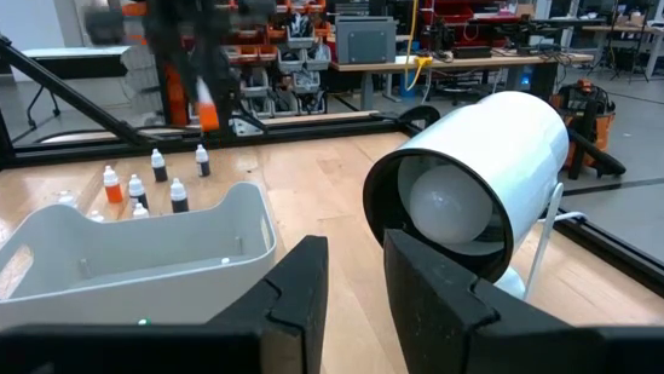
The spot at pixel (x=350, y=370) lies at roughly 28.5 cm from the camera.
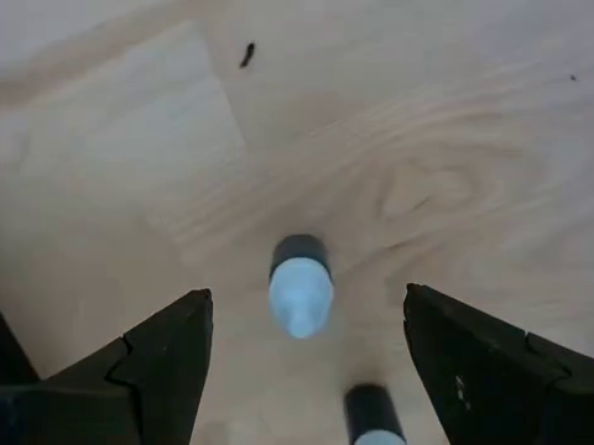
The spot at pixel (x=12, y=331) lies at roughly 14.9 cm from the camera.
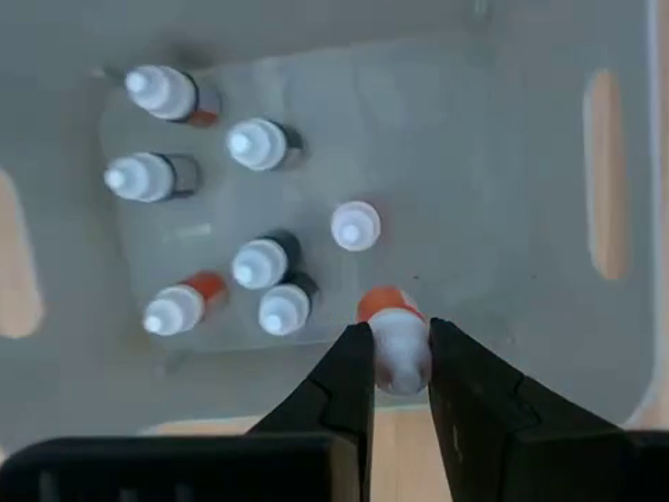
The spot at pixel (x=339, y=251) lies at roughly 19.4 cm from the camera.
